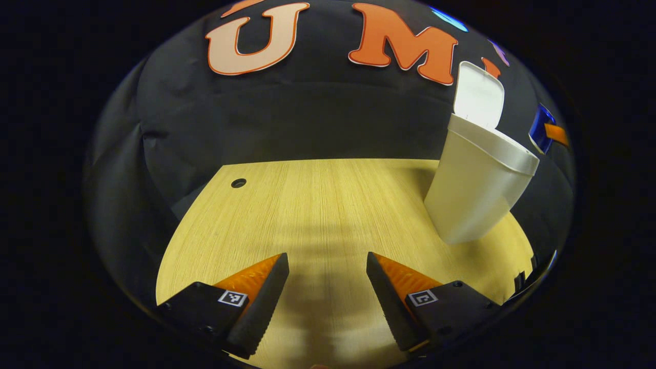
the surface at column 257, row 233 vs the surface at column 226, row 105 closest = surface at column 257, row 233
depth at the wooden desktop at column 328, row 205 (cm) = 34.8
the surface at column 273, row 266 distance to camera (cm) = 11.2
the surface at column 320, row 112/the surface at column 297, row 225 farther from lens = surface at column 320, row 112
